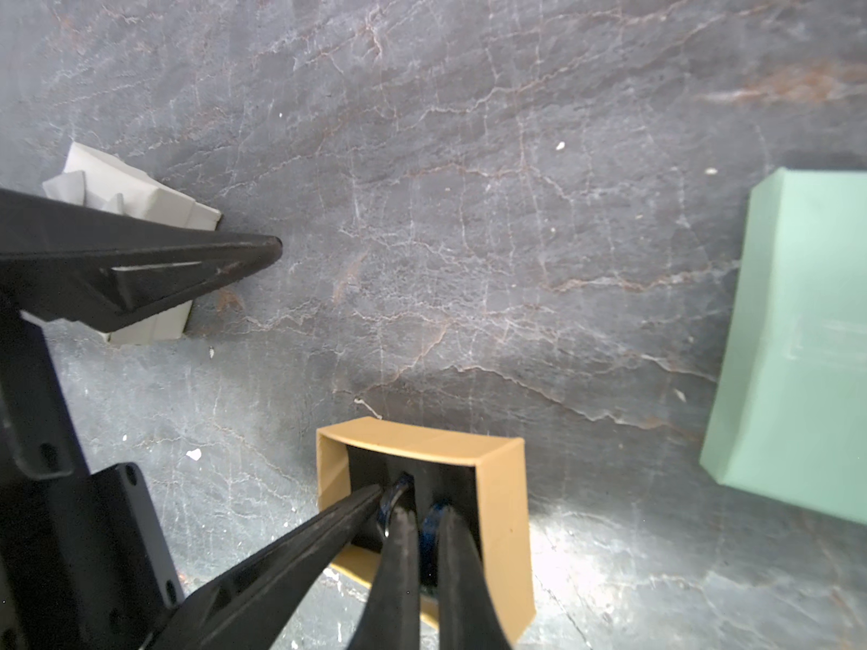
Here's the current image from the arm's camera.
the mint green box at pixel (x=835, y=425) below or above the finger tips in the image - Above.
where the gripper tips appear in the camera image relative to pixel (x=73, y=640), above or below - Above.
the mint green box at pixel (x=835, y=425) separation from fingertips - 10 cm.
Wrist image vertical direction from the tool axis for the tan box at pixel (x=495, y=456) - Up.
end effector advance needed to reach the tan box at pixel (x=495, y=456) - 1 cm.
